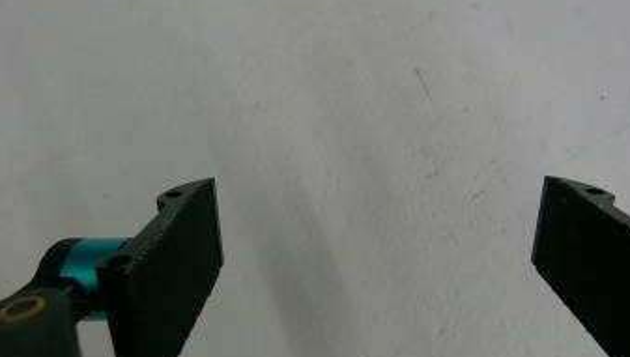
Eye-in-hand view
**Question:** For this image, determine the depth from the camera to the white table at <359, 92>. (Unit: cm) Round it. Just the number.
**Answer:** 18

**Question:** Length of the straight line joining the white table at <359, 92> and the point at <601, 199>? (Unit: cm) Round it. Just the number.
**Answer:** 11

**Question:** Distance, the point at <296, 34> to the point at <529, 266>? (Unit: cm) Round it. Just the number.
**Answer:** 14

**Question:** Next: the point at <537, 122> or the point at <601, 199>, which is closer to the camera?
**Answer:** point at <601, 199>

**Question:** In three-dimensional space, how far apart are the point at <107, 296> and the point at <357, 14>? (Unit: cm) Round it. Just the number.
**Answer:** 15

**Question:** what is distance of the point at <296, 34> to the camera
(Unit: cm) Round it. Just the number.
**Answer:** 18

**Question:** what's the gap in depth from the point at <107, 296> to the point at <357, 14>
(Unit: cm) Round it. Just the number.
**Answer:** 11

